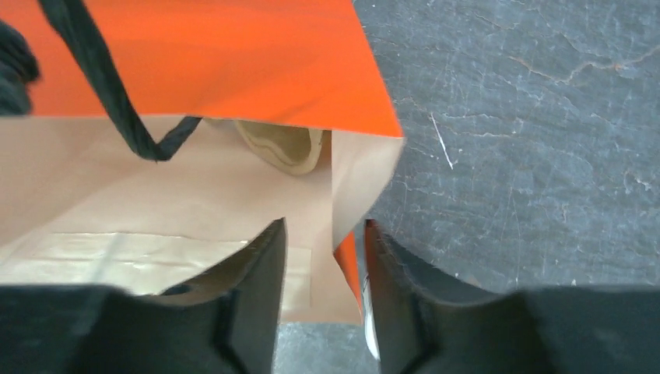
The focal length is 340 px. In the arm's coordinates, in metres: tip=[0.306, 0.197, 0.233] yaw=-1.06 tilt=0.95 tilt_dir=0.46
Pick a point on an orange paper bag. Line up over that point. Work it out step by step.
Orange paper bag: at (97, 231)
Where the gripper would land: (312, 214)
Error right in the image ≈ -0.226 m
Error up in the image ≈ -0.018 m
Image right, in the arm's axes = (cos(yaw), sin(yaw)) = (cos(-1.06), sin(-1.06)) = (0.489, -0.872)
Image up, in the arm's axes = (-sin(yaw), cos(yaw)) = (0.872, 0.489)
Move = error right · image right + error up · image up = -0.226 · (0.489, -0.872) + (-0.018) · (0.872, 0.489) = (-0.126, 0.188) m
Goal = tip + move = (0.306, 0.197) + (-0.126, 0.188) = (0.180, 0.385) m
Distance to move = √((-0.126)² + 0.188²) = 0.226 m
Lined up to begin with (within 0.02 m)? 0.226 ≥ 0.02, so no
